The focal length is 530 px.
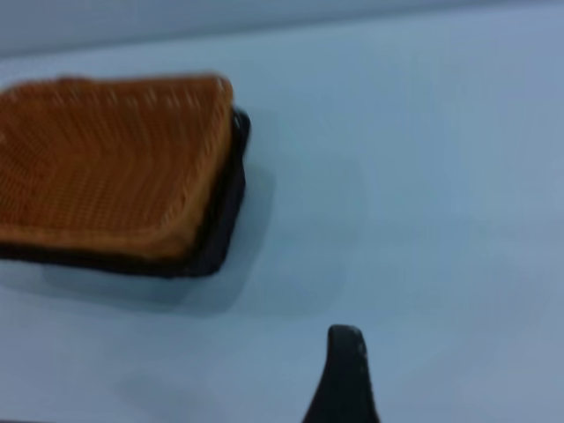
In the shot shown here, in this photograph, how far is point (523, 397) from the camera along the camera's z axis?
12.4cm

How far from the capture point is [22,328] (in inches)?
21.46

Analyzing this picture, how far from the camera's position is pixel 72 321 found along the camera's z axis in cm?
53.6

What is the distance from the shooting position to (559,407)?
109mm

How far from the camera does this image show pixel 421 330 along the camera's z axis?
45.5 centimetres

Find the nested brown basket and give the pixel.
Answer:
[107,168]

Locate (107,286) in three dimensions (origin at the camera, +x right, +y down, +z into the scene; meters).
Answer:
(-0.172, 0.072, 0.548)

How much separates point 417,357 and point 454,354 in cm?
35.8

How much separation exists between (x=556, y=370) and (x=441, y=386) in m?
0.030

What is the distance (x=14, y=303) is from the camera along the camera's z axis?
1.843ft

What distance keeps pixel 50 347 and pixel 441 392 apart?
0.507 m

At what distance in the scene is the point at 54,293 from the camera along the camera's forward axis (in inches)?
21.96

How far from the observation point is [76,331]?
0.529 metres

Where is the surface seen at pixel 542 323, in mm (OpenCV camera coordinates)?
(216, 88, 442)
